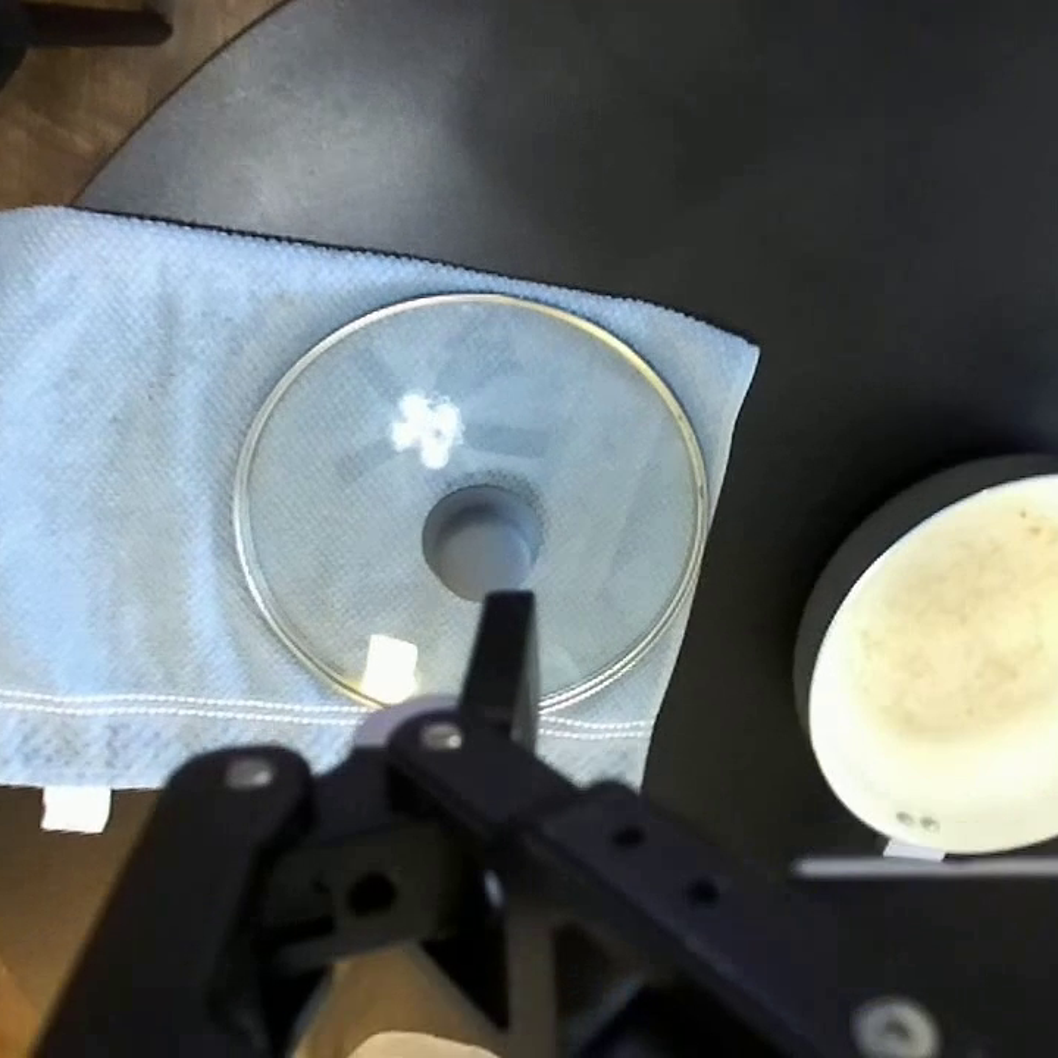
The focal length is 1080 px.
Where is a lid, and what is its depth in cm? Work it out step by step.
Position in the image: (472, 460)
Opposite edges: (236, 490), (704, 509)
Apparent size = √((704 − 236)² + (509 − 490)²) = 468 px
Real size ≈ 26.4 cm
Distance = focal length × real size / apparent size = 1080 × 26.4 / 468 = 60.9 cm
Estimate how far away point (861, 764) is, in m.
0.71
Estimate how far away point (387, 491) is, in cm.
60.5
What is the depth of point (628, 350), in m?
0.59
